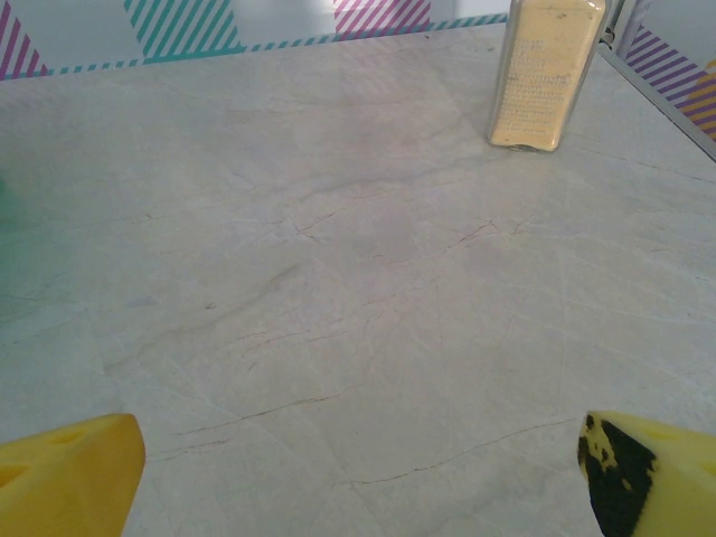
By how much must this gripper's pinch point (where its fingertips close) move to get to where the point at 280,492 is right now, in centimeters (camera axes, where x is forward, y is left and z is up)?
(5.8, 2.7, -4.2)

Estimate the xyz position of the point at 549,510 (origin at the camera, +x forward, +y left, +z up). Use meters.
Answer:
(0.143, -0.065, -0.079)

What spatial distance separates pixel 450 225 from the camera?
22.9 cm

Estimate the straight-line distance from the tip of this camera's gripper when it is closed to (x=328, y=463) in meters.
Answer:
0.073

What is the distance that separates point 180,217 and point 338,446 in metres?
0.155

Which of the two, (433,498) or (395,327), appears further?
(395,327)

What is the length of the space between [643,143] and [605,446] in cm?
24.7

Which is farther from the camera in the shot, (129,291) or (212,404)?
(129,291)

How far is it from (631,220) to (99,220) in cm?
28.7

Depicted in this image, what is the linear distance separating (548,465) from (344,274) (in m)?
0.115

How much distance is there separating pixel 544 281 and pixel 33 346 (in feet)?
0.767

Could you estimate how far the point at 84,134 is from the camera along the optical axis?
0.304 m

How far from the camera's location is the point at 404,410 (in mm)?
167

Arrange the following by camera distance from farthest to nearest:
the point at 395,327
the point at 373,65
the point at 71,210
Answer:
the point at 373,65, the point at 71,210, the point at 395,327

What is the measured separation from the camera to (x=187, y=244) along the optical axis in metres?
0.230

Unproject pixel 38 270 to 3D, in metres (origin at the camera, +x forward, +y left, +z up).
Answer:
(0.224, 0.162, 0.000)

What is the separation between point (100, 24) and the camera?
36.7 centimetres

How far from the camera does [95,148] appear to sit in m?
0.292

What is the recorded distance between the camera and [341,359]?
0.598 feet

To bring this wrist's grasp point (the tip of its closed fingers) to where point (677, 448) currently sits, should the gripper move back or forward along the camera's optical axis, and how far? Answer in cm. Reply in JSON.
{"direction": "back", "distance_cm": 2.1}

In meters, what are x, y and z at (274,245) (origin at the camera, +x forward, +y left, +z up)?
(0.226, 0.040, 0.013)

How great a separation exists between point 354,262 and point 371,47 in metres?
0.235

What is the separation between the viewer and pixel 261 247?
225 mm

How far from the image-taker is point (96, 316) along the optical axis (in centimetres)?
20.4

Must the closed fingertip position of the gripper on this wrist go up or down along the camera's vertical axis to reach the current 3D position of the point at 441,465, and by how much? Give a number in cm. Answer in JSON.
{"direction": "down", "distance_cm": 3.4}

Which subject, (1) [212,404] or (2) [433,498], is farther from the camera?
(1) [212,404]

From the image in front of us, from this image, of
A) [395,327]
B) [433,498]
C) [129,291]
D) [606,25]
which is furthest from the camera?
[606,25]
